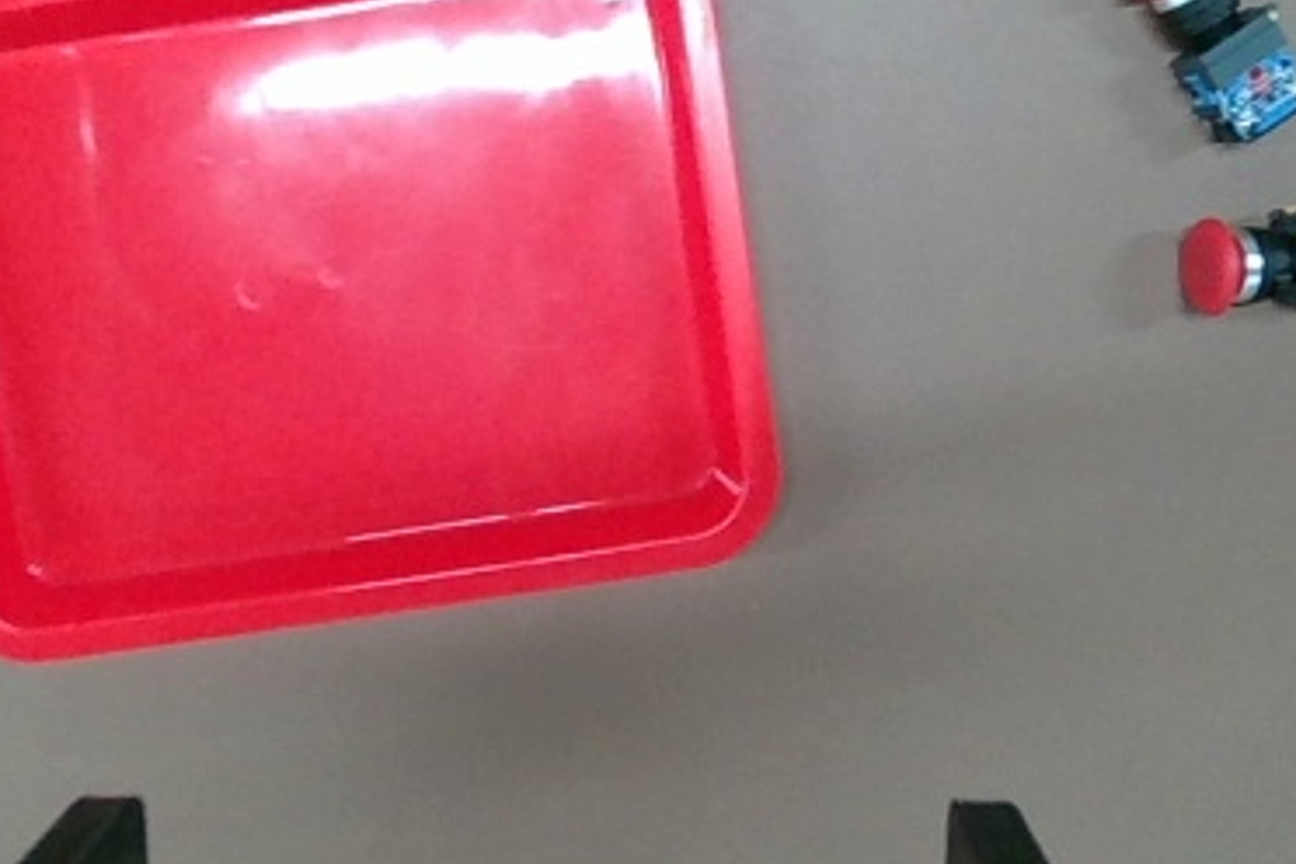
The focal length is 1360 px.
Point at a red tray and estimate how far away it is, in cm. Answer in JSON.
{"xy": [318, 287], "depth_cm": 54.2}
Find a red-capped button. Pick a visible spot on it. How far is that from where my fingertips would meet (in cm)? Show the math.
Where the fingertips would meet: pixel (549, 828), depth ≈ 16.4 cm
Red-capped button: pixel (1217, 259), depth ≈ 51.9 cm
Ahead = object depth - fingertip depth = 51.9 - 16.4 = 35.5 cm
Right of the fingertips ≈ 23.5 cm
Down from the fingertips ≈ -8.5 cm
Total distance = √(ahead² + right² + down²) = √(35.5² + 23.5² + (-8.5)²) = 43.4 cm
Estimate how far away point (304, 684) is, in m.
0.556
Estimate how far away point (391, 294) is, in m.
0.542
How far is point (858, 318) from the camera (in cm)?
54.7
